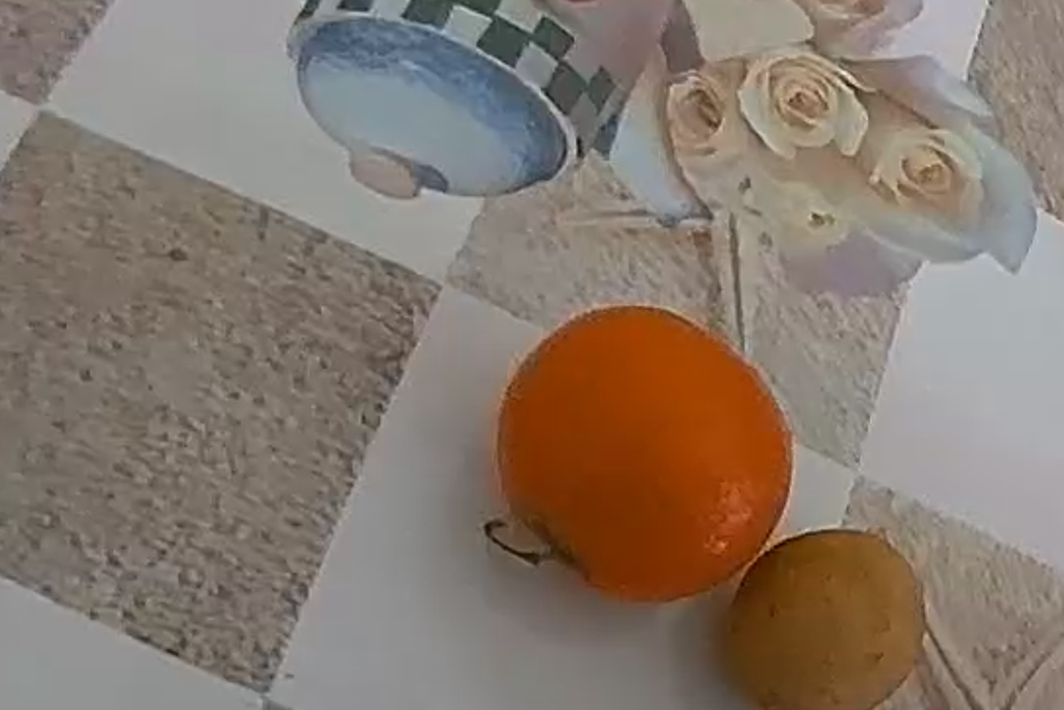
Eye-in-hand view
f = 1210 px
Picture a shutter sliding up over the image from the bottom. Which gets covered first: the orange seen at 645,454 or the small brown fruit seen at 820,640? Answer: the small brown fruit
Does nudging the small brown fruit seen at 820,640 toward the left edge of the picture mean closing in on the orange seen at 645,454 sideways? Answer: yes
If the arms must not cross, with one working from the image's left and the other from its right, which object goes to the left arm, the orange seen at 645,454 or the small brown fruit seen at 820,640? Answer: the orange
